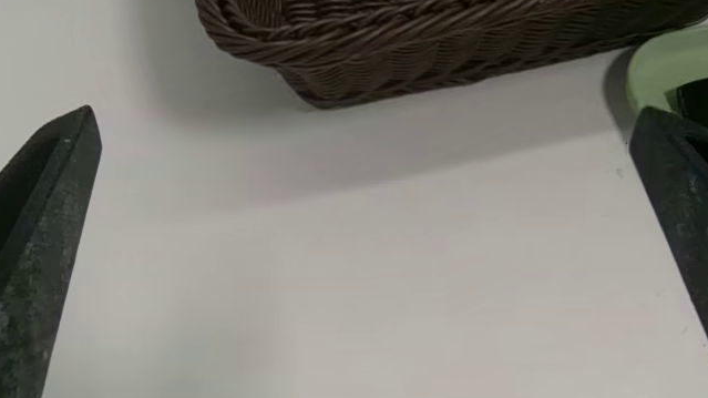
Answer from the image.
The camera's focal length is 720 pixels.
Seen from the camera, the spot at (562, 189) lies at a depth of 0.360 metres.
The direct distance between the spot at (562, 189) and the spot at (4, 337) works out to 0.316 metres.
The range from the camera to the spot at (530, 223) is 0.353 metres.
